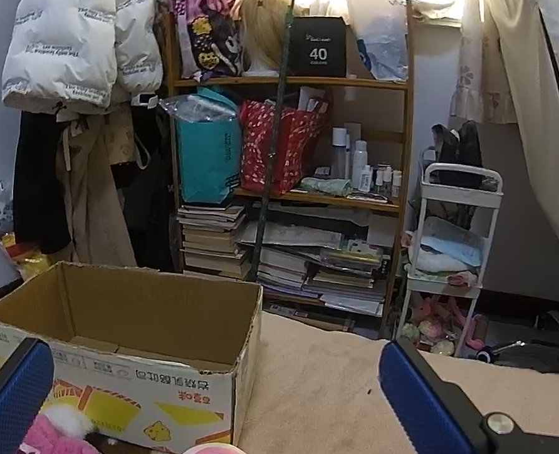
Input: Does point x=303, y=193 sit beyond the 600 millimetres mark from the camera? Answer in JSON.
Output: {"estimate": true}
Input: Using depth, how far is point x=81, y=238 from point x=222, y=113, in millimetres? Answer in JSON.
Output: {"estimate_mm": 613}
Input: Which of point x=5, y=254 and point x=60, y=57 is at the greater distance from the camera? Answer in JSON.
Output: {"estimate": "point x=5, y=254"}
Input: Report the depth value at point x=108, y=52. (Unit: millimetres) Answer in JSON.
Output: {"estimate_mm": 817}
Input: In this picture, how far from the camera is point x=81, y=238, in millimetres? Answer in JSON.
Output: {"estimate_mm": 1138}
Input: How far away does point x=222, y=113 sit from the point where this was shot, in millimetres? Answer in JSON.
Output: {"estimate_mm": 1022}
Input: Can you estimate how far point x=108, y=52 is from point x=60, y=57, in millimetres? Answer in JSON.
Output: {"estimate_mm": 125}
